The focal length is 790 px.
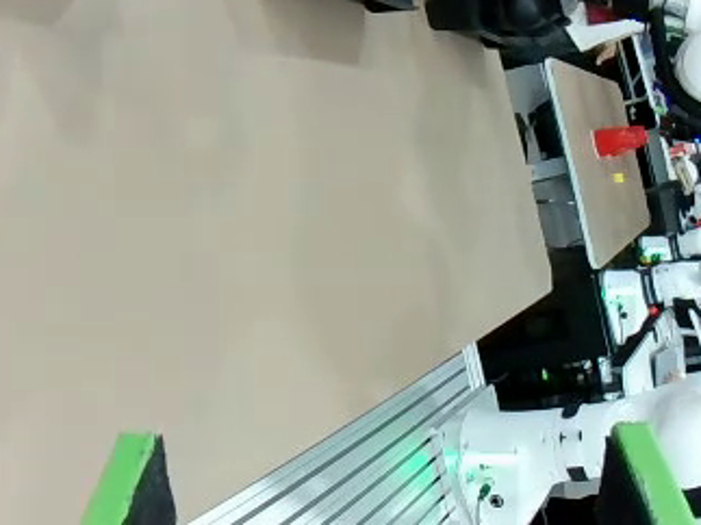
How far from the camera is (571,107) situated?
2.107 meters

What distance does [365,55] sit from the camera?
84.1cm

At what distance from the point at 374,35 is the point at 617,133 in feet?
5.511

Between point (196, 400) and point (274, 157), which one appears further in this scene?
point (274, 157)

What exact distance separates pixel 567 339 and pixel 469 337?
1301 millimetres

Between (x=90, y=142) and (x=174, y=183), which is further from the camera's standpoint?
(x=174, y=183)

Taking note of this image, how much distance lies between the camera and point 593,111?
233.6 cm

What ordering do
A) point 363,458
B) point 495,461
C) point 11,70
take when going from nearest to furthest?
point 11,70
point 363,458
point 495,461

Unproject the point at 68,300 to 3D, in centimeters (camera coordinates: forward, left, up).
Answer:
(44.2, 16.5, -2.3)

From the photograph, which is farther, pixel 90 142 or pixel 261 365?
pixel 261 365

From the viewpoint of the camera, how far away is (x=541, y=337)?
2.217 m

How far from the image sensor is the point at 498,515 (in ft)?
3.667

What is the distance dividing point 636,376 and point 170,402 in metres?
2.020

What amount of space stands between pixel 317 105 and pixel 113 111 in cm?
26.6

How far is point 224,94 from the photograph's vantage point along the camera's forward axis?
0.611m

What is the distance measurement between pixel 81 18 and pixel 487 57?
2.768 feet

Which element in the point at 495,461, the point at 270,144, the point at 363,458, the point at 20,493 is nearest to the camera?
the point at 20,493

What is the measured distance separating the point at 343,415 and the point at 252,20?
1.155ft

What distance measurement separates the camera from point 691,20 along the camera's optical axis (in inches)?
36.23

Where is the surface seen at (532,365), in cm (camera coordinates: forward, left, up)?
(223.1, -52.6, -30.2)

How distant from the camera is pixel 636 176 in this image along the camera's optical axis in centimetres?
281.3

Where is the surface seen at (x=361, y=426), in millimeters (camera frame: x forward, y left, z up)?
(940, -12, -198)

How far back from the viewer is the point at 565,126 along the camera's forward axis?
2.007 metres
